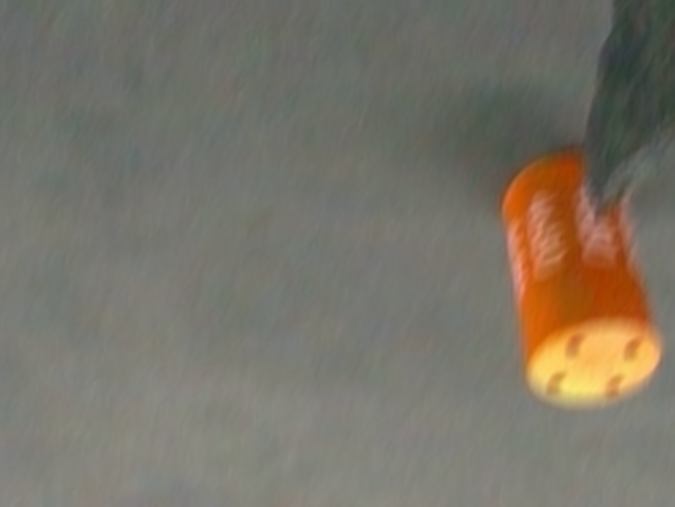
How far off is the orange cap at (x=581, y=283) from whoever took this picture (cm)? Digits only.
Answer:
37.0
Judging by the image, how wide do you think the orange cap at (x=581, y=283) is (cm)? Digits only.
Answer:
4.0
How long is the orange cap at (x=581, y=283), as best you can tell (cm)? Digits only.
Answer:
9.1
